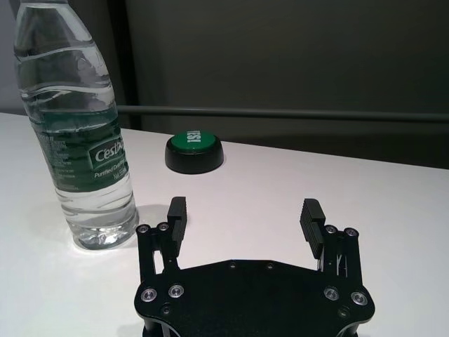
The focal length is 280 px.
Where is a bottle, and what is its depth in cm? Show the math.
Pixel: (81, 134)
Edge pixels: (35, 133), (117, 109)
Size in the image = √((117 - 35)² + (133 - 109)²) = 85 px
Real size ≈ 6.1 cm
Depth = focal length · real size / size in the image = 280 · 6.1 / 85 = 20.1 cm
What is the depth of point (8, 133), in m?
0.504
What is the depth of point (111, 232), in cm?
25.5
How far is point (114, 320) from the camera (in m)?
0.202
